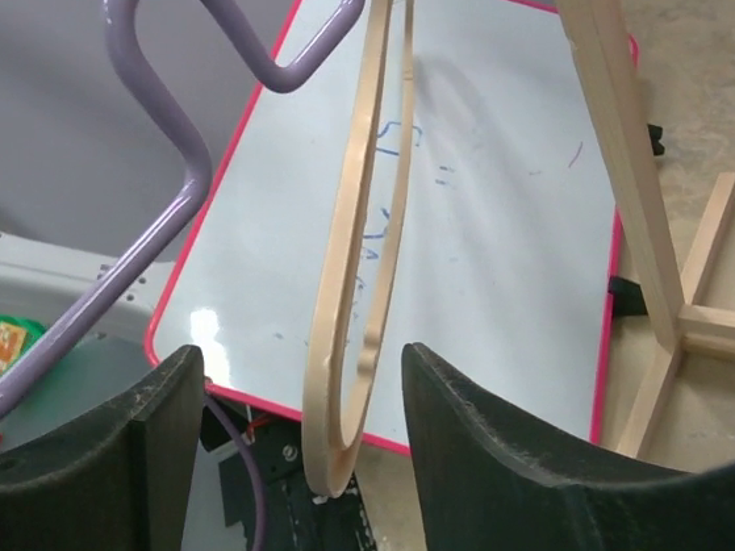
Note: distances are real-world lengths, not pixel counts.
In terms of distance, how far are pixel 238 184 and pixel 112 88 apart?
1.005 ft

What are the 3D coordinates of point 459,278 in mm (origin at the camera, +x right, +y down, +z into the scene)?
(63, 2, 410)

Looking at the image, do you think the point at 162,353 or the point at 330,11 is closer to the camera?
the point at 162,353

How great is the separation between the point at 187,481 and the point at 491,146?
1.300 feet

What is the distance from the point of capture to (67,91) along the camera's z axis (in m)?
0.596

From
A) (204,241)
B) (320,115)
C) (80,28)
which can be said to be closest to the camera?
(204,241)

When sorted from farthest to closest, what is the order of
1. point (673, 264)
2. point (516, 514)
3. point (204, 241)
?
point (204, 241) > point (673, 264) > point (516, 514)

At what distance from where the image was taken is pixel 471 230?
42.8cm

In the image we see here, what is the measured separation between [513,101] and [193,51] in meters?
0.349

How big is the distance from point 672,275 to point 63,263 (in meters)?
0.418

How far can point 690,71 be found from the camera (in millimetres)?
551

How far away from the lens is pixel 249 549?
455mm

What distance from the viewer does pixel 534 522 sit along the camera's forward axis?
63mm

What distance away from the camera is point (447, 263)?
1.357 feet

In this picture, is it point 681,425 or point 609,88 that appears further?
point 681,425

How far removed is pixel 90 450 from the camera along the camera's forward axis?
0.075 m

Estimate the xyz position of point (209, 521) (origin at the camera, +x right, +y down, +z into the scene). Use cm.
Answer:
(-14.2, 22.1, 49.3)

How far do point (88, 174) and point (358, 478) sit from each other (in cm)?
48.2

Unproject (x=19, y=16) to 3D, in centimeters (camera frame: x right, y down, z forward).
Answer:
(-34.6, -25.8, 53.7)

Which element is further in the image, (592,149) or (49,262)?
(592,149)

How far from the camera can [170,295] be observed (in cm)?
37.1

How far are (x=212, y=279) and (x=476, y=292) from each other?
0.183m

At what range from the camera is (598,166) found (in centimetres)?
47.3
